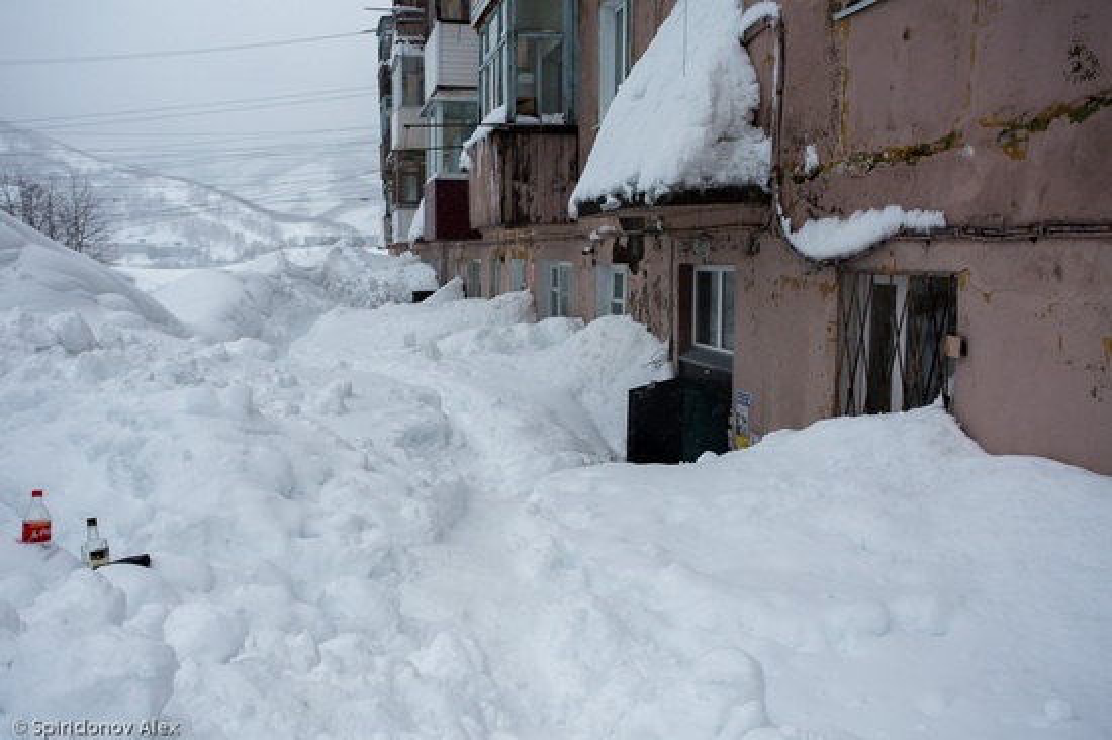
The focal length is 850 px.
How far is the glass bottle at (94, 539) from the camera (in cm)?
414.5
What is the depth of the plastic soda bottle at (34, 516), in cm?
380.0
